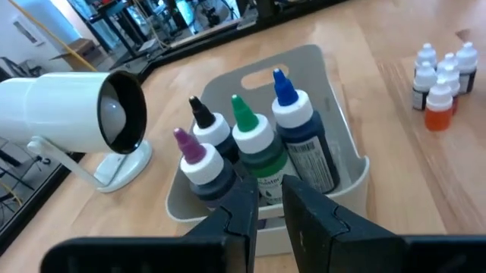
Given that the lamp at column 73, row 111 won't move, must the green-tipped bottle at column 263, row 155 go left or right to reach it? left
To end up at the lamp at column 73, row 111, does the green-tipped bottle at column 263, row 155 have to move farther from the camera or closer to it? farther
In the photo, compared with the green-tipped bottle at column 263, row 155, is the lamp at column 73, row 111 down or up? up
